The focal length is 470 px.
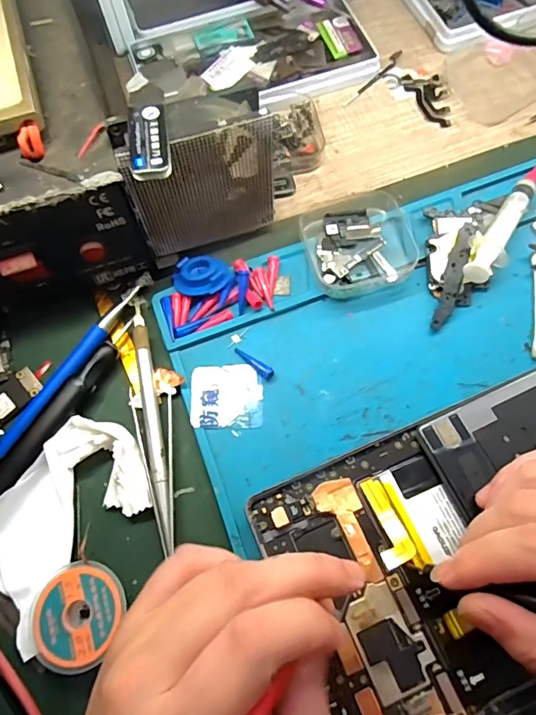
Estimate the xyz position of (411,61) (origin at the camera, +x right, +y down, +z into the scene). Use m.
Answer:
(0.111, -0.227, 0.364)

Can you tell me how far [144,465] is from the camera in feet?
0.819

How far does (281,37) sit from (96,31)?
0.145 metres

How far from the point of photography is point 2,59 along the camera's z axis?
9.02 inches

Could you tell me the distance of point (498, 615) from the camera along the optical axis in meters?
0.178

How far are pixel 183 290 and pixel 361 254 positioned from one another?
0.364ft

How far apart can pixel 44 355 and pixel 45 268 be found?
5.8 cm

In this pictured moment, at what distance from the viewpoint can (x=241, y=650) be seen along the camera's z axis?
143 millimetres

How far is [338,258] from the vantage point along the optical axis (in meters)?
0.292

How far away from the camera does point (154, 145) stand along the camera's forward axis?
0.221 m

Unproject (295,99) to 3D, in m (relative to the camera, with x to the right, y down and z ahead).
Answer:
(0.020, -0.184, 0.337)

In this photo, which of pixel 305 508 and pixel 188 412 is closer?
pixel 305 508

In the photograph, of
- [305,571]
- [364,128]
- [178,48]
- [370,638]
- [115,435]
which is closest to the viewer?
[305,571]

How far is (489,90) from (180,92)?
0.230 metres

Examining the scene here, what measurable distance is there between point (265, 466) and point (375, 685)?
10.9 centimetres

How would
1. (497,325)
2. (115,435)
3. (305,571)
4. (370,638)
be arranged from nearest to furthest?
(305,571)
(370,638)
(115,435)
(497,325)

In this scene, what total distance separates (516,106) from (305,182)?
0.166 m

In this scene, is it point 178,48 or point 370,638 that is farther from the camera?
point 178,48

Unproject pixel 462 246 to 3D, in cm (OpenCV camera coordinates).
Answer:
(11.7, -6.7, 28.5)

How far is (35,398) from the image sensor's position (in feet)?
0.884

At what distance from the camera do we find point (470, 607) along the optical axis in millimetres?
183

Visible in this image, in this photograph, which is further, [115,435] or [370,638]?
[115,435]

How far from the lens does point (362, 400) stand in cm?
26.6
